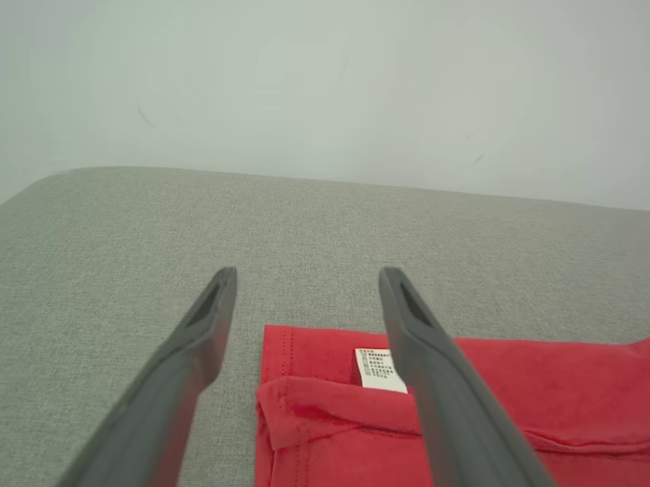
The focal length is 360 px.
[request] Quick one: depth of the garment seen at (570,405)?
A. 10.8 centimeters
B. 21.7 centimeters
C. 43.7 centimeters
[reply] B
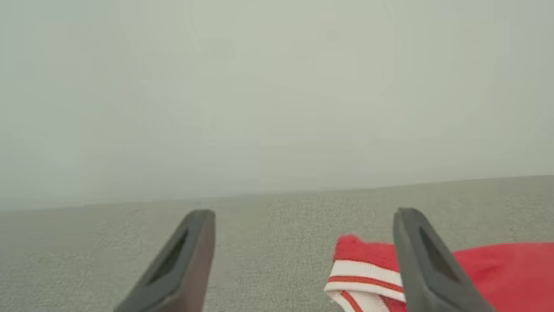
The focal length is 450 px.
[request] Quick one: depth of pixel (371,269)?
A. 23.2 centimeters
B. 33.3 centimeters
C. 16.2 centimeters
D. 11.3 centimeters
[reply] A
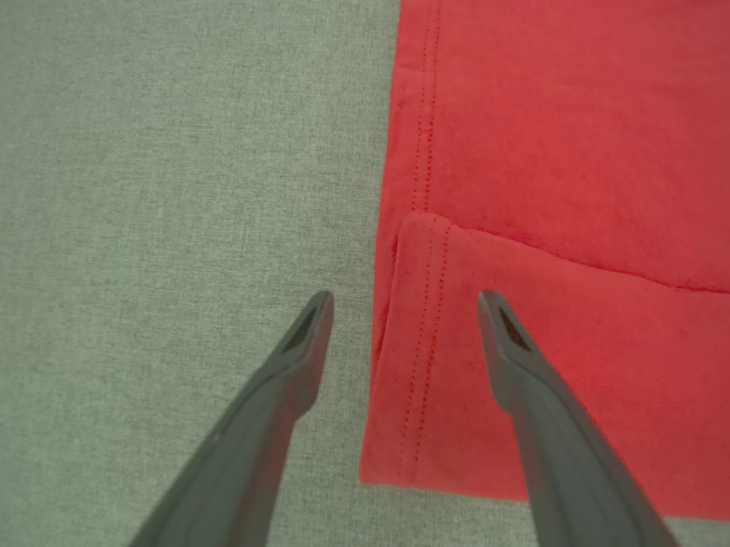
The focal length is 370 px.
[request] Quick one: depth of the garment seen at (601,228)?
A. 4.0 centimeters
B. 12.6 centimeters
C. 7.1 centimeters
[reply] B
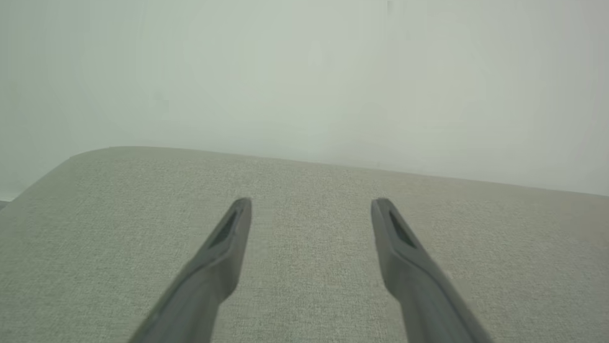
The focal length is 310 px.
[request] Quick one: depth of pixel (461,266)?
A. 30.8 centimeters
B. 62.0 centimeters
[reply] A
